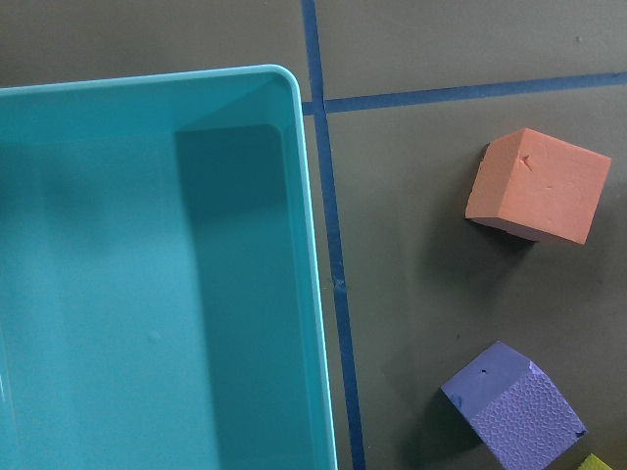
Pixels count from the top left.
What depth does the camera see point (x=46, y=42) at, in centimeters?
About 33 centimeters.
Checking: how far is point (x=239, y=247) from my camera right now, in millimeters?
I'd estimate 345 millimeters.
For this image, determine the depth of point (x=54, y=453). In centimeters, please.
34 centimeters, roughly.
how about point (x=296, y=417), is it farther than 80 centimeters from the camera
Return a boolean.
False
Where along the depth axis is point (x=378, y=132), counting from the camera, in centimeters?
About 35 centimeters from the camera.
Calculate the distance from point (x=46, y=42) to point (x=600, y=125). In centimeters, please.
I get 43 centimeters.
